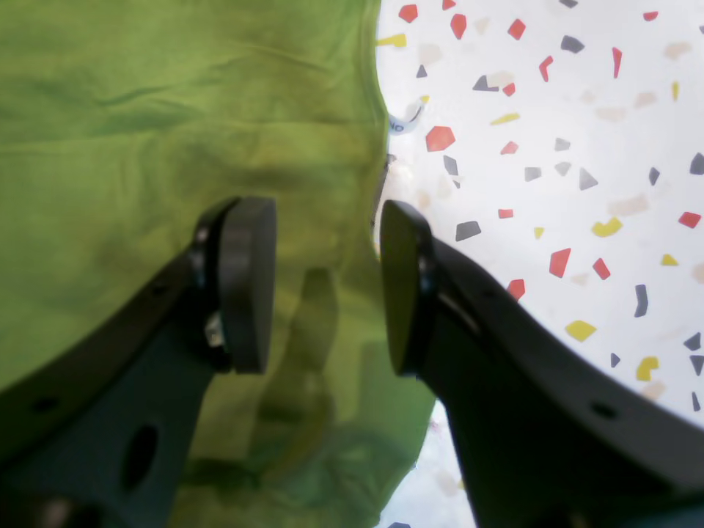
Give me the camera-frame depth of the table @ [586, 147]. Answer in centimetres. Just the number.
19.7
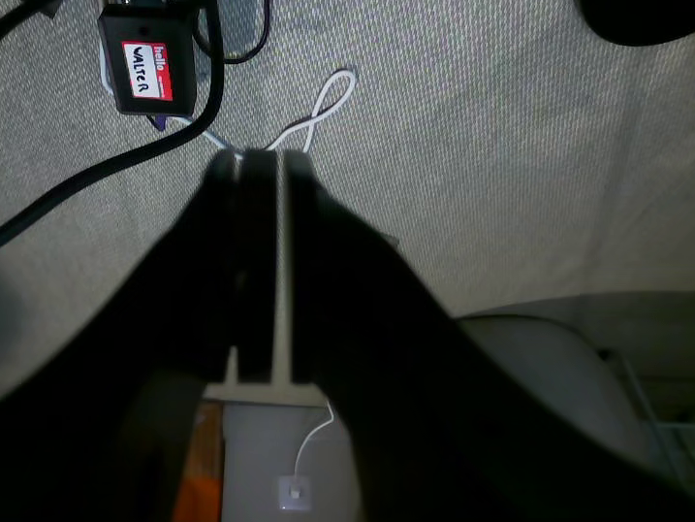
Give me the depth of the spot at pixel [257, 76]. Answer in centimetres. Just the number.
69.3
